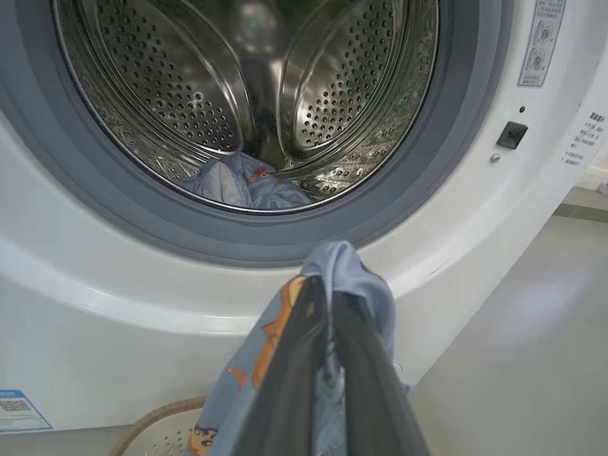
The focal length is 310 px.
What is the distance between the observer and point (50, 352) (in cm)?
28.5

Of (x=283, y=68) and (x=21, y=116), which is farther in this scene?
(x=283, y=68)

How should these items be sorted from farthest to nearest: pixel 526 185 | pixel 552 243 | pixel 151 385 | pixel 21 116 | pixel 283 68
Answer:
pixel 552 243, pixel 283 68, pixel 151 385, pixel 526 185, pixel 21 116

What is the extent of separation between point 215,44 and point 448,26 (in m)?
0.347

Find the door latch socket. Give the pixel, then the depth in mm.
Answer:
(512,134), 237 mm

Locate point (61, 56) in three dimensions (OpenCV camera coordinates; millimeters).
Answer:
(-165, -117, 218)

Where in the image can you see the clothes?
(345, 266)

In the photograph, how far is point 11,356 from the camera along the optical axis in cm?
28.1

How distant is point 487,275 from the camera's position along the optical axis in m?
0.329

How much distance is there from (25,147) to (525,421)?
74.5cm

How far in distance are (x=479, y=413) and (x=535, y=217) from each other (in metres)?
0.405

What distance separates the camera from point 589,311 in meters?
0.764

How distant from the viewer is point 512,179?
10.31 inches

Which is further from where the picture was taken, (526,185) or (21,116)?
(526,185)

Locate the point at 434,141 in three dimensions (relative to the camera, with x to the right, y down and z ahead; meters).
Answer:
(0.112, -0.074, 0.255)

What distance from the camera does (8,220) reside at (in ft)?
0.718

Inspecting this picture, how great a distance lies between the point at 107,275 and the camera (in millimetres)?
265

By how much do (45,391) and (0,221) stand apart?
8.01 inches

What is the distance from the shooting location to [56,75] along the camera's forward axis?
0.206 meters
